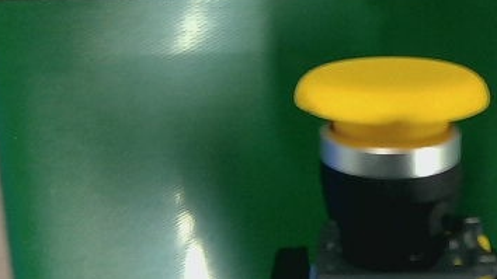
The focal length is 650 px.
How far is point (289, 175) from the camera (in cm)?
20.6
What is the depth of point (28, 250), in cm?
21.0
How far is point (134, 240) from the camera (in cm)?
21.0
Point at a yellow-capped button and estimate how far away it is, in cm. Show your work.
Pixel: (381, 100)
Edges: (295, 101), (489, 101)
Apparent span = 489 − 295 = 194 px
Physical span ≈ 4.5 cm
Distance = focal length × physical span ÷ apparent span = 650 × 4.5 ÷ 194 = 15.1 cm
